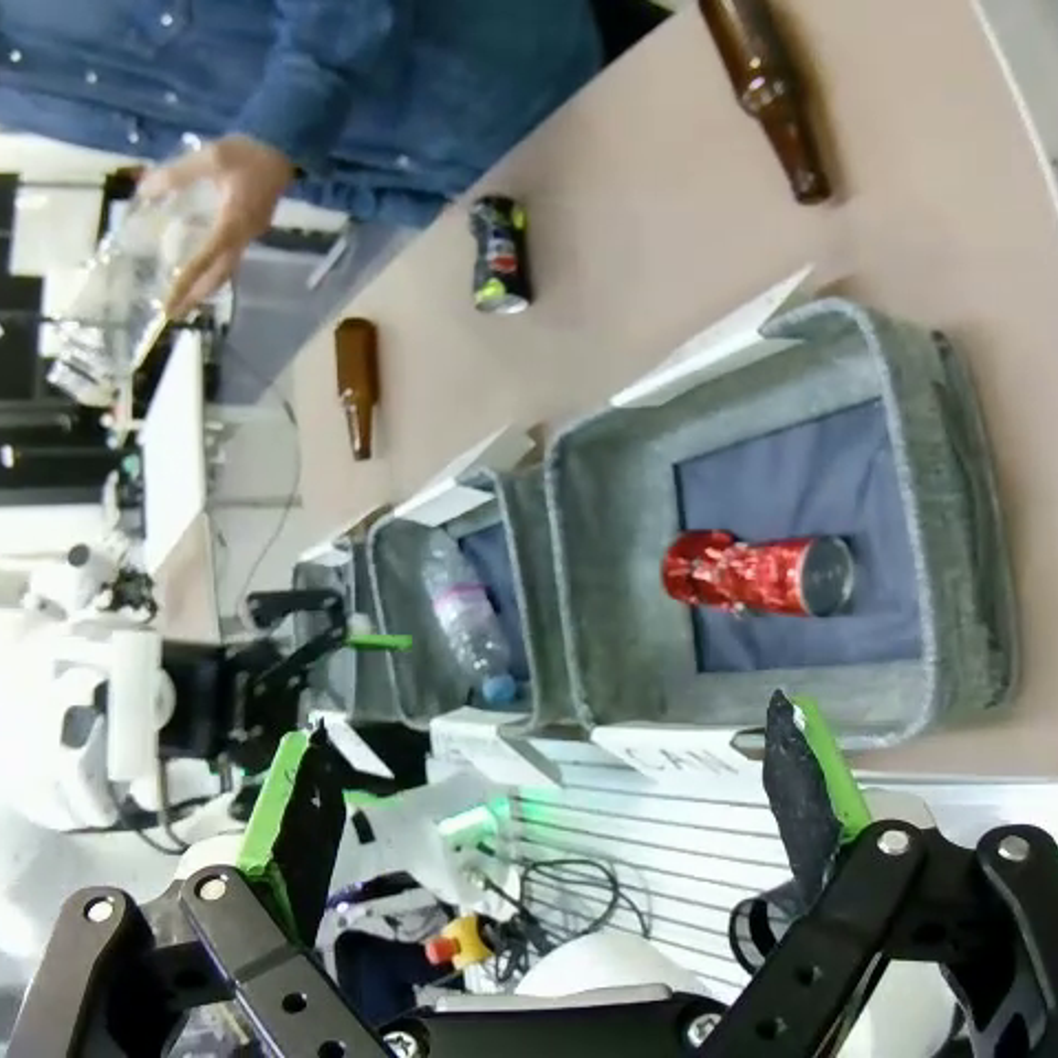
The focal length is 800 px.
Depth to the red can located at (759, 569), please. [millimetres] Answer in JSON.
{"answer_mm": 484}

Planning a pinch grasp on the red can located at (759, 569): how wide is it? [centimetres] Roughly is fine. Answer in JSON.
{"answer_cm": 4}

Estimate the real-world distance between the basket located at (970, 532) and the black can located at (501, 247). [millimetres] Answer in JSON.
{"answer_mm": 524}

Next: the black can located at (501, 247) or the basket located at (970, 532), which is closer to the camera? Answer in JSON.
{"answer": "basket"}

